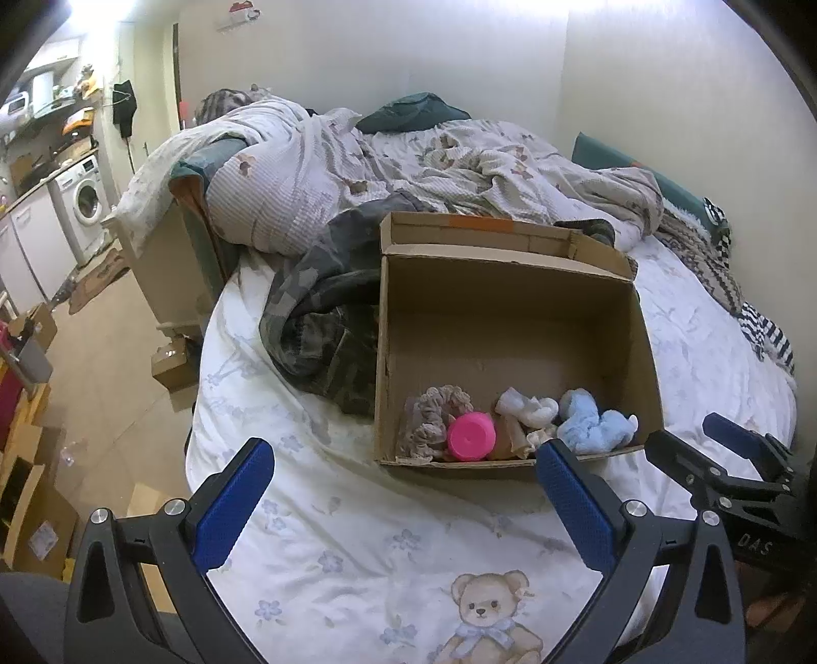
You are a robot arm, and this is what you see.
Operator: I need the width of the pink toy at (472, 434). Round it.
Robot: 5 centimeters
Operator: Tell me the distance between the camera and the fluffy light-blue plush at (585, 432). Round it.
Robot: 25 centimeters
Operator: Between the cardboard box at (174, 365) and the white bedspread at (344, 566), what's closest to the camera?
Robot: the white bedspread
